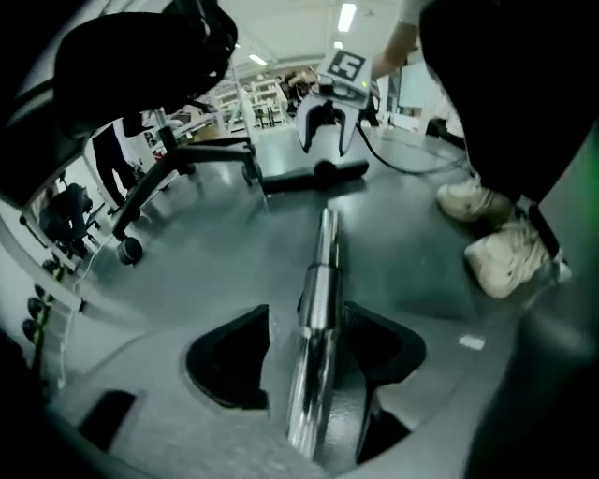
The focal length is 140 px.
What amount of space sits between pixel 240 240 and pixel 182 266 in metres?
0.128

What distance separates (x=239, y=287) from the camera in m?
0.193

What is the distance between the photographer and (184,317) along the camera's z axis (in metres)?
0.160

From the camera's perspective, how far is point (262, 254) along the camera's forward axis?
231 mm

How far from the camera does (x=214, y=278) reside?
20.5cm

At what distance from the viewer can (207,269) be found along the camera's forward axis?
0.710ft

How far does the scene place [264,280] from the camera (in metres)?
0.199

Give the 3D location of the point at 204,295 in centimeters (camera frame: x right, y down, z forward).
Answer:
(-15.4, 9.1, 18.5)

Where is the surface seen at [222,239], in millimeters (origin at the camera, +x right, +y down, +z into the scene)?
(-163, 6, 262)

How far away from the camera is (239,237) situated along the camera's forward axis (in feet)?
0.861

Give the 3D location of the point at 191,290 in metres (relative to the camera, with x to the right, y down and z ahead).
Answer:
(-0.185, 0.089, 0.190)

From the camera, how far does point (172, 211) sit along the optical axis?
371 millimetres

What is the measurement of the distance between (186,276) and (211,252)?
6.4 cm

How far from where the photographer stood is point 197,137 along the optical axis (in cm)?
128.9
